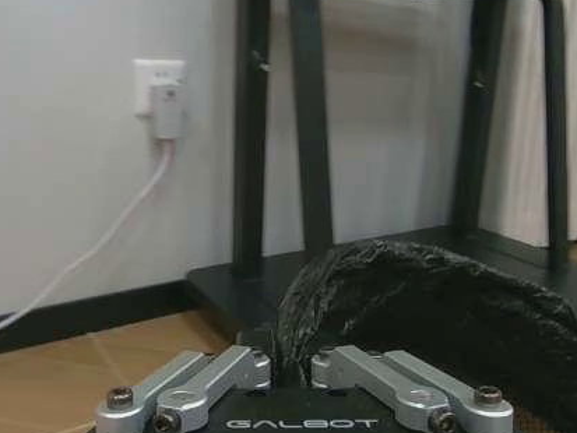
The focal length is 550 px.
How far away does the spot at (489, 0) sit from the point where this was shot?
103.1 cm
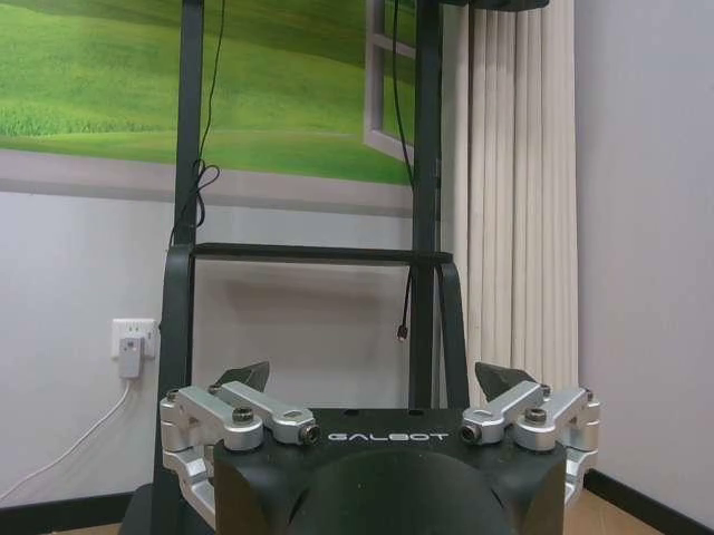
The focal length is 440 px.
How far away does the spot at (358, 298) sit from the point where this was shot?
108.5 cm
